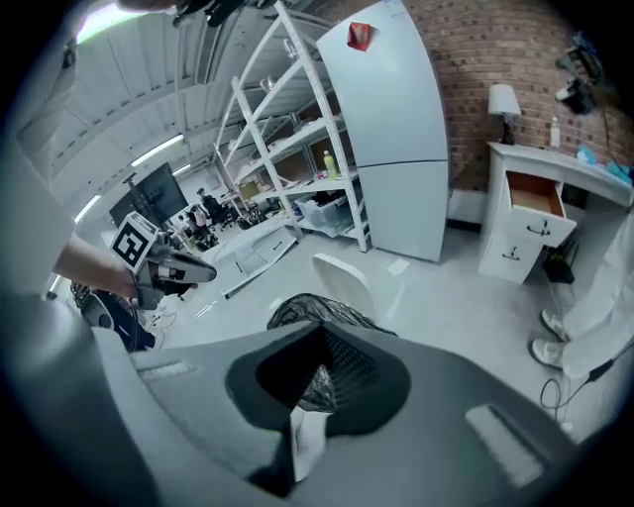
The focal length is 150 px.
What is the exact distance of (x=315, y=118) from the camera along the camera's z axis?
138.8 cm

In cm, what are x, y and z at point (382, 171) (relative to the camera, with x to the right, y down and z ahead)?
(36.8, -44.8, 77.1)

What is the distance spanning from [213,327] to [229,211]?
4.081m

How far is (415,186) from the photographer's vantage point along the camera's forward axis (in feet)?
2.267

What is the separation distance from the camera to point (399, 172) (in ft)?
2.321

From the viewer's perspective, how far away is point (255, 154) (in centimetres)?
277.9

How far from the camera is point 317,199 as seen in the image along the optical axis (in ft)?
4.798

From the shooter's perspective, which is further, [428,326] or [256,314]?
[256,314]

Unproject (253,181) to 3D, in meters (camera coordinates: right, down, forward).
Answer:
(-1.225, -1.254, 2.503)

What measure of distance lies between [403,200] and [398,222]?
0.160 m

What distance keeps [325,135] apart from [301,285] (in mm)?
1442

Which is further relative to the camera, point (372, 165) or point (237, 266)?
point (237, 266)

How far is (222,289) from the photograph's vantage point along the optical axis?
1364mm

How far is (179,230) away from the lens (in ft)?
12.321

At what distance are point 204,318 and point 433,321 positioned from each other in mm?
1926

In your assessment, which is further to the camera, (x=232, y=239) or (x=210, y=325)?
(x=232, y=239)

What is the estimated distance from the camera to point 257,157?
2796 mm

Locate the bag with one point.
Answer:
(315,311)
